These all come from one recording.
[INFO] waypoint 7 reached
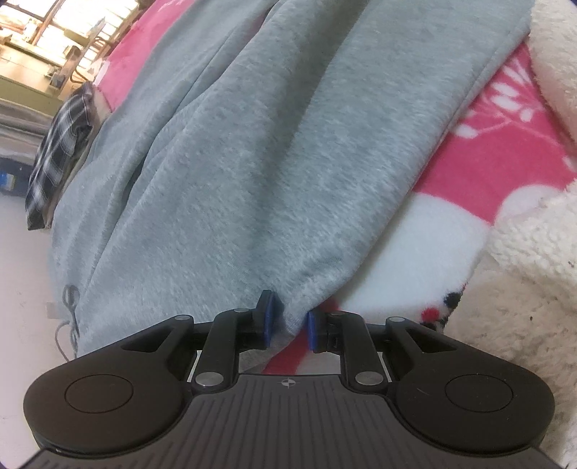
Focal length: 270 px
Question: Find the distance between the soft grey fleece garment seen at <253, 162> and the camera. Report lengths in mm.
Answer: 145

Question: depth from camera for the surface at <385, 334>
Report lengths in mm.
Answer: 90

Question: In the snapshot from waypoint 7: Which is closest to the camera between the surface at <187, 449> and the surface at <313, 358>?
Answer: surface at <187, 449>

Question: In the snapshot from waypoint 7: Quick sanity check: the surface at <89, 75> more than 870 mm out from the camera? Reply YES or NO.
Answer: YES

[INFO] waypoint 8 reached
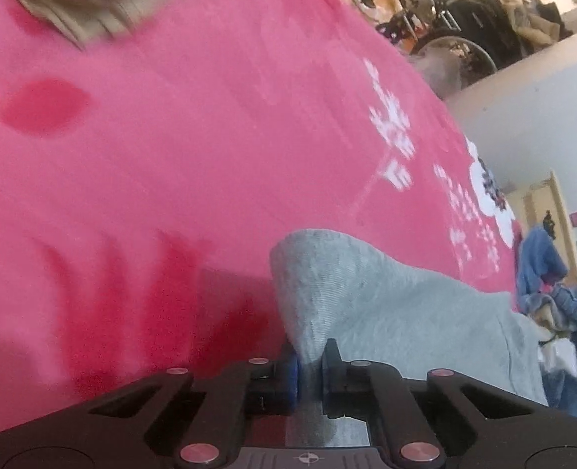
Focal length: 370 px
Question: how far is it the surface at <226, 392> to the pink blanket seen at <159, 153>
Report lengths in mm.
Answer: 161

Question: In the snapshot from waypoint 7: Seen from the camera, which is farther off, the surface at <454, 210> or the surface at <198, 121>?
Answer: surface at <198, 121>

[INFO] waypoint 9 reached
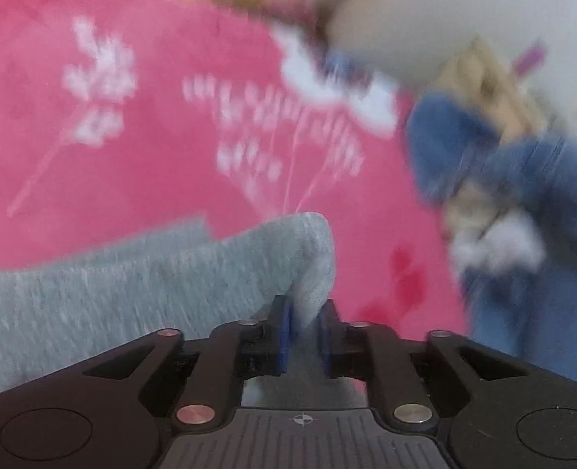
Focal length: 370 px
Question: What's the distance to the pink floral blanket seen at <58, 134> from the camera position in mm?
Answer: 240

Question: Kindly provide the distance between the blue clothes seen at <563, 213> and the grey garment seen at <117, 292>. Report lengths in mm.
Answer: 472

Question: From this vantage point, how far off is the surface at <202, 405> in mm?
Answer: 65

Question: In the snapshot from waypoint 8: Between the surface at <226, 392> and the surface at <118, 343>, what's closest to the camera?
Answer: surface at <226, 392>

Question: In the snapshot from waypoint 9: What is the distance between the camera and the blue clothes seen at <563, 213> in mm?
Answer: 365

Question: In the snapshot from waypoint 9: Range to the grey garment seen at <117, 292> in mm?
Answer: 160

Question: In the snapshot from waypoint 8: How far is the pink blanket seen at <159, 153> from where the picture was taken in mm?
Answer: 206

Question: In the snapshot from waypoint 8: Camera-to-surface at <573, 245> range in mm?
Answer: 1032

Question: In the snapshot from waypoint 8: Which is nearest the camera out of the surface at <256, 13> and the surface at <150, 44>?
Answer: surface at <150, 44>

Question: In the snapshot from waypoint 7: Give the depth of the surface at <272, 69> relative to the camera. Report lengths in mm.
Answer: 137

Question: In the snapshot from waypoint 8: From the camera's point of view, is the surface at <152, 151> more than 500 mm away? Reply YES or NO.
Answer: NO

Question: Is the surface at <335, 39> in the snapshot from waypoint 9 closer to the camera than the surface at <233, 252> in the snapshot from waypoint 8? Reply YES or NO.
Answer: NO

